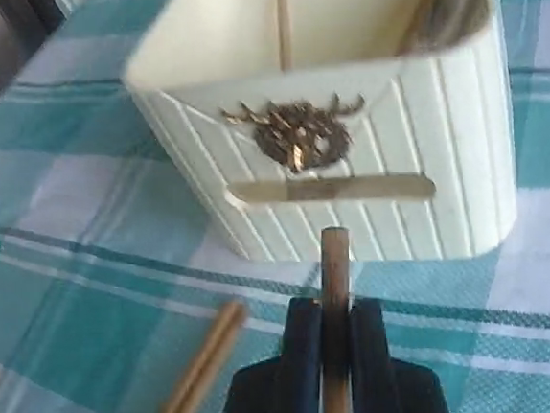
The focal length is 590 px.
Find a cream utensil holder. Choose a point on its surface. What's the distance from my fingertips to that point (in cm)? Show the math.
Where the fingertips would meet: pixel (335, 320), depth: about 12.9 cm
Cream utensil holder: pixel (369, 141), depth: about 22.9 cm
Forward = object depth - fingertip depth = 22.9 - 12.9 = 10.0 cm
Right of the fingertips: about 1.4 cm
Down from the fingertips: about -4.3 cm
Straight-line distance = sqrt(forward^2 + right^2 + down^2) = sqrt(10.0^2 + 1.4^2 + (-4.3)^2) = 11.0 cm
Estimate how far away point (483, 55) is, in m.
0.20
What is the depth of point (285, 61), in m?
0.33
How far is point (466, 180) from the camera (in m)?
0.24
